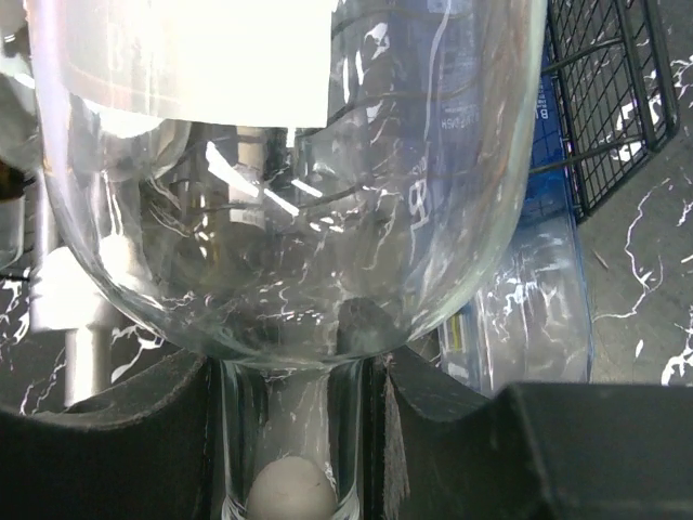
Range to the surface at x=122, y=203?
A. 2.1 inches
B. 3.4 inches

B.

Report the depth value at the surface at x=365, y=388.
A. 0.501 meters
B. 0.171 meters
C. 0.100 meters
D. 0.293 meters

C.

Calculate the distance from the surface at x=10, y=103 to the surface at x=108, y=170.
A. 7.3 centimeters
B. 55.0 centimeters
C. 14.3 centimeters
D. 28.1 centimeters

C.

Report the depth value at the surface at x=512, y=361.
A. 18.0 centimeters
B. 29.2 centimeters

B.

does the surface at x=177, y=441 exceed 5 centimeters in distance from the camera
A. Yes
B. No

A.

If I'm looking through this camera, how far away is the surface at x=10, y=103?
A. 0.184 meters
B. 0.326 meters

A.

